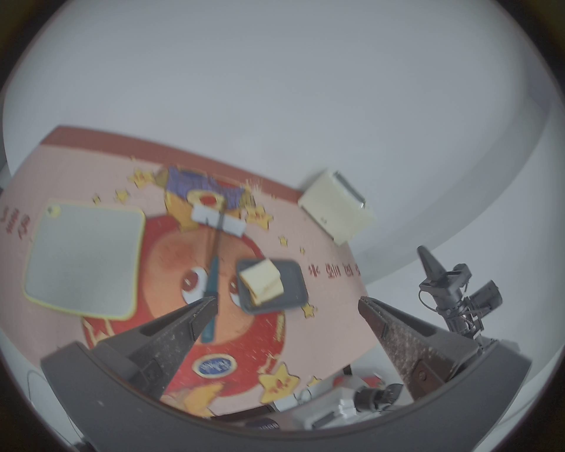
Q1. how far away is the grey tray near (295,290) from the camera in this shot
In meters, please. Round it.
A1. About 0.38 m.

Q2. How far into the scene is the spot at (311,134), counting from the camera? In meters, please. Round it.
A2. Estimated at 0.45 m.

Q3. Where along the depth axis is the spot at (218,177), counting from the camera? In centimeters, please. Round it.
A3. Somewhere near 46 cm.

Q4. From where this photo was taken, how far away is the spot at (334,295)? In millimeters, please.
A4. 441 mm.

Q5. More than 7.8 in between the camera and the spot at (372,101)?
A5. Yes.

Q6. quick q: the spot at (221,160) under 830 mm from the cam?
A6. Yes.

